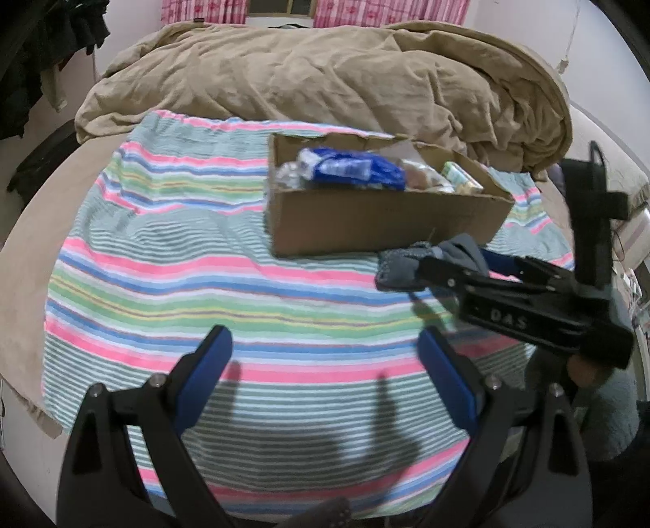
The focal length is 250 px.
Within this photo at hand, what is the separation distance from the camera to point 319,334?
171 millimetres

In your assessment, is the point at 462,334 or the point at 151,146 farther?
the point at 151,146

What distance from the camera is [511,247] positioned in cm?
28.2

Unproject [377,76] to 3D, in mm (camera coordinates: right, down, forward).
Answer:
(93, -323, 334)

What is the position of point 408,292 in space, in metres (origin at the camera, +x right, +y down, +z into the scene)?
(0.074, 0.026, 0.209)

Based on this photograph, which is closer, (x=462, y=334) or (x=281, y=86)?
(x=462, y=334)

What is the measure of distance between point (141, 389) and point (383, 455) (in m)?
0.153

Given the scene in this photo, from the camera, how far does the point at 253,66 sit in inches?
13.58

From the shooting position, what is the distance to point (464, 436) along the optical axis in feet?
0.491

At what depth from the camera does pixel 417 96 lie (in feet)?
1.122

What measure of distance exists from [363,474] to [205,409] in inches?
4.46

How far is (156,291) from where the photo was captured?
0.594 feet

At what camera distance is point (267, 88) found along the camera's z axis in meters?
0.349

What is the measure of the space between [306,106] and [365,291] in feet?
1.109

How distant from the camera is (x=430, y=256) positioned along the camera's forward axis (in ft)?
0.577

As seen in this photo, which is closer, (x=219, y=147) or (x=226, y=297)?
(x=226, y=297)

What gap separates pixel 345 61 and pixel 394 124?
152mm

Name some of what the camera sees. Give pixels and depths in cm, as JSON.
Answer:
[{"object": "striped cloth", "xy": [182, 284], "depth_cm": 17.9}, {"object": "socks", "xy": [406, 264], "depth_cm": 19.7}, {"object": "crumpled tan duvet", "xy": [325, 73], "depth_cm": 34.5}]
